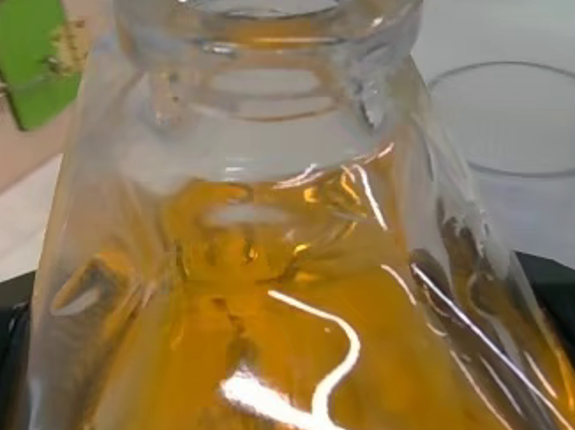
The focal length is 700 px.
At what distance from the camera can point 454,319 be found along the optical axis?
7.1 cm

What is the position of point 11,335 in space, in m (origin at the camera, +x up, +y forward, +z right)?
(-0.012, 0.066, -0.027)

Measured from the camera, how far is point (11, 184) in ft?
1.184

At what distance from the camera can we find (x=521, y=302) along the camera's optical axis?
0.073 m

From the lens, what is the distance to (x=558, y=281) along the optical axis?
7.7 cm

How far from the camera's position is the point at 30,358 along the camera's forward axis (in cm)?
6.4

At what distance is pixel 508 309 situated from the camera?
72 mm

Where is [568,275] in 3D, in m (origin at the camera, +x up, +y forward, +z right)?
(-0.006, 0.078, 0.030)

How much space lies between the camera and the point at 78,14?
1.153ft

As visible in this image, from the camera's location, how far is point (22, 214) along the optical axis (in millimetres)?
357

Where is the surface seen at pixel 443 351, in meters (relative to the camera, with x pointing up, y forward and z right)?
(-0.013, 0.069, 0.015)

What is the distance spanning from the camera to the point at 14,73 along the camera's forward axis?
1.096ft
